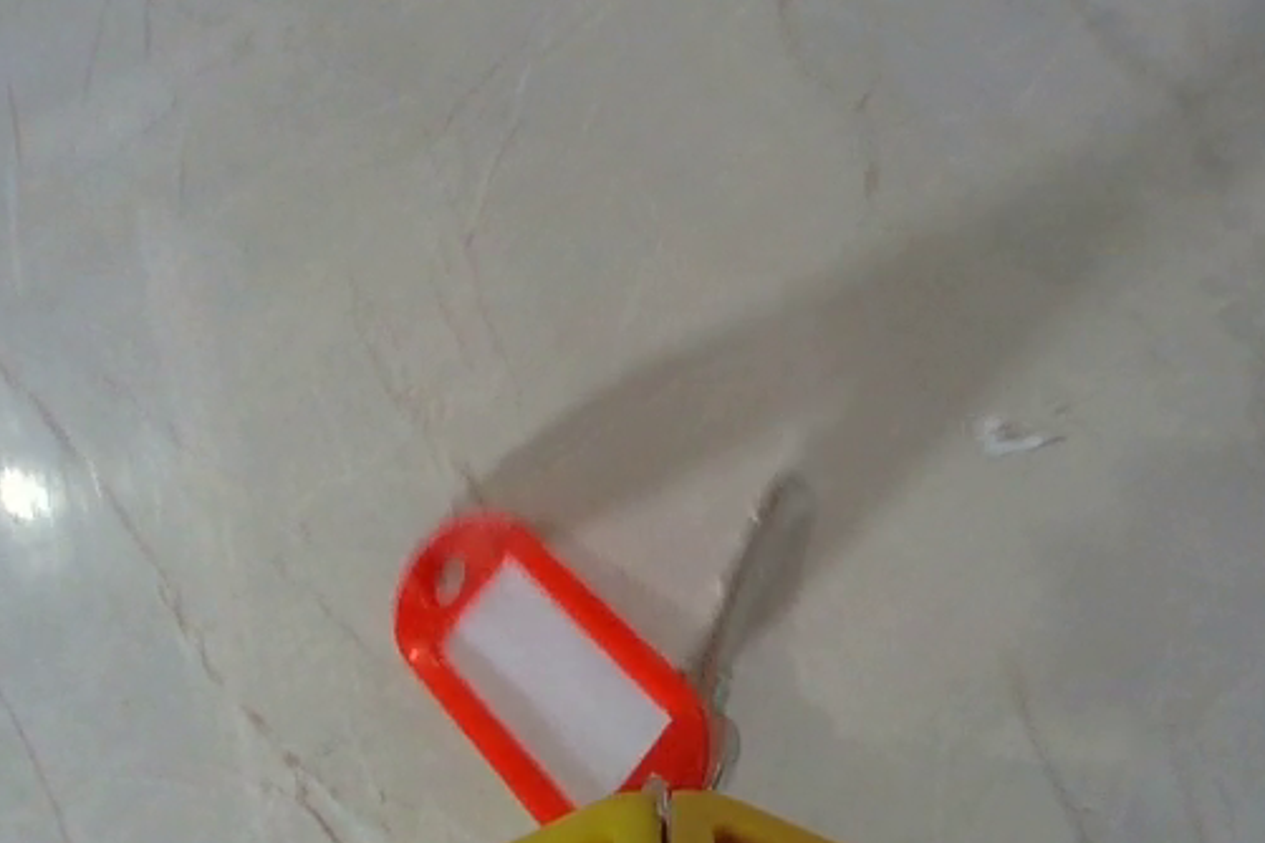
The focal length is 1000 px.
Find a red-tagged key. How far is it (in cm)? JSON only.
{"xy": [564, 697], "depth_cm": 12.6}
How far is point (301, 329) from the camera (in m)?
0.130
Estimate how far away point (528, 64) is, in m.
0.133
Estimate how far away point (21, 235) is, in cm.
12.9
